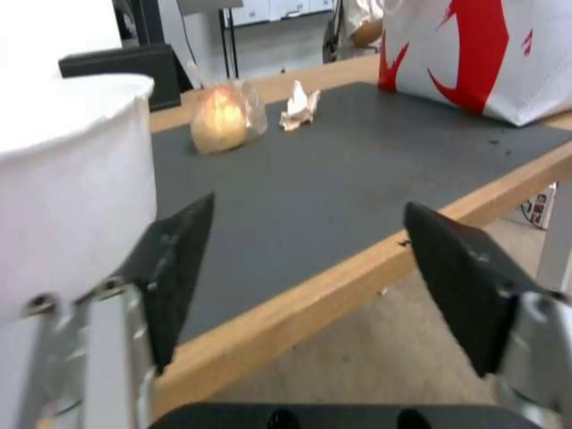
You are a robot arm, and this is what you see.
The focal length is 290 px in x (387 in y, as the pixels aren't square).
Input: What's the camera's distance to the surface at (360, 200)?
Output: around 0.275 meters
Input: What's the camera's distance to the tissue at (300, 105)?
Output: around 0.438 meters
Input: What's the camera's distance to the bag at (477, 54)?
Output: around 0.371 meters
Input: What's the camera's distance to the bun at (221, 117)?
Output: around 0.377 meters
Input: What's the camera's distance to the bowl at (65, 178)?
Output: around 0.168 meters
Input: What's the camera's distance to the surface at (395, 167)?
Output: around 0.316 meters
